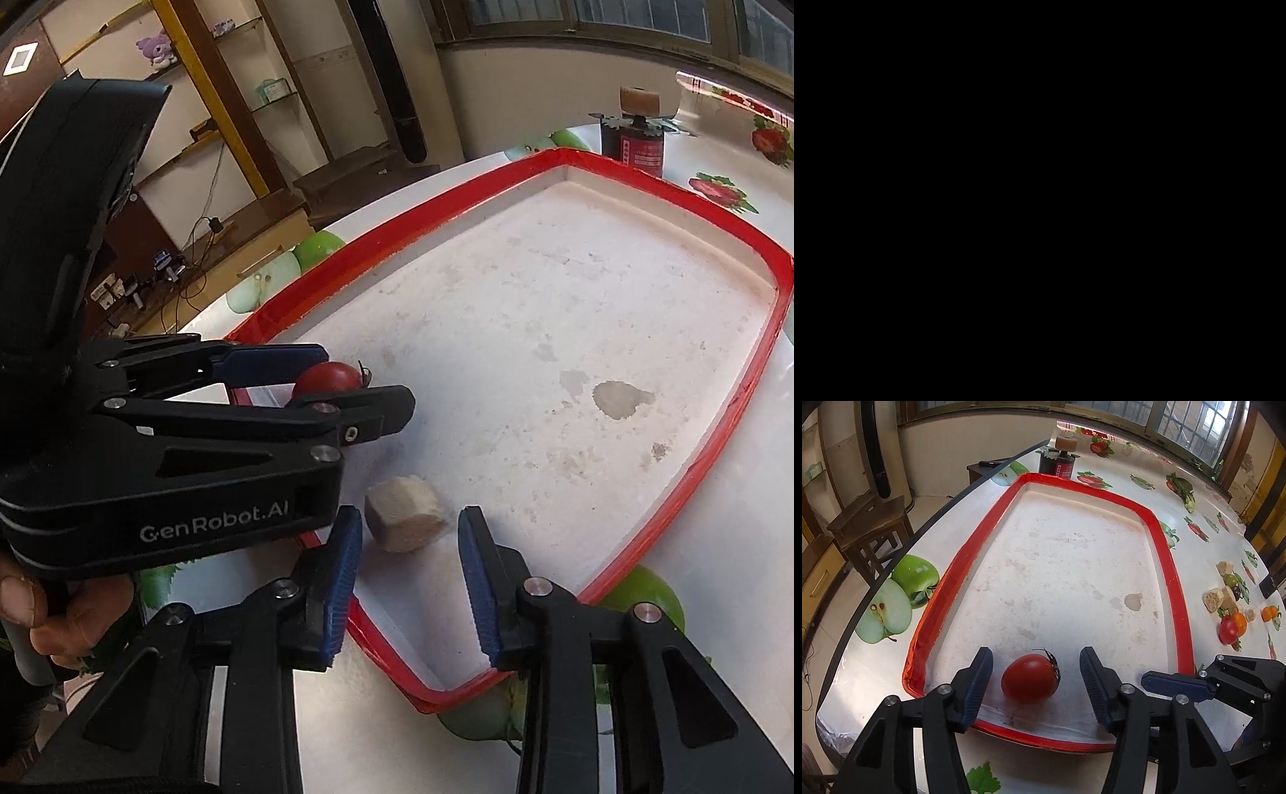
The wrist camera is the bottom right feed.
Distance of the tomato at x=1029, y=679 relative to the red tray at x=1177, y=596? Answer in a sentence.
It's about 6.5 inches.
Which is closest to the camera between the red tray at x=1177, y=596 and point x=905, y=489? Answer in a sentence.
It looks like the red tray at x=1177, y=596 is nearer.
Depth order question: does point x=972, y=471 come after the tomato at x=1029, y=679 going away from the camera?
Yes.
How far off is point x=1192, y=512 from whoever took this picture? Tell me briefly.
Depth: 15.5 inches.
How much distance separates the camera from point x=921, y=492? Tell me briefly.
Depth: 58.7 inches.
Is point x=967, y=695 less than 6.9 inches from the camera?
Yes.
